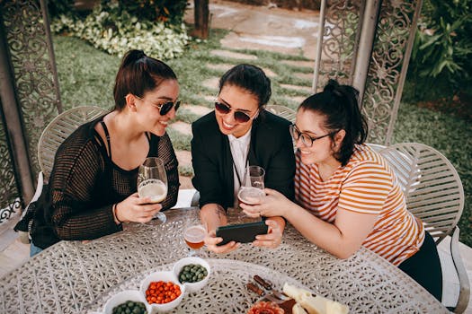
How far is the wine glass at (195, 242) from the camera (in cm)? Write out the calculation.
Edges: (194, 225), (194, 255)
Actual size: about 15.8 cm
Size in pixels = 255 - 225 = 30 px
Focal length: about 390 px
Depth = focal length * actual size / size in pixels = 390 * 15.8 / 30 = 205.4 cm
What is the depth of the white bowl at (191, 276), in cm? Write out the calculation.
Edges: (172, 270), (210, 270)
Actual size: about 18.5 cm
Size in pixels = 210 - 172 = 38 px
Depth = focal length * actual size / size in pixels = 390 * 18.5 / 38 = 189.9 cm
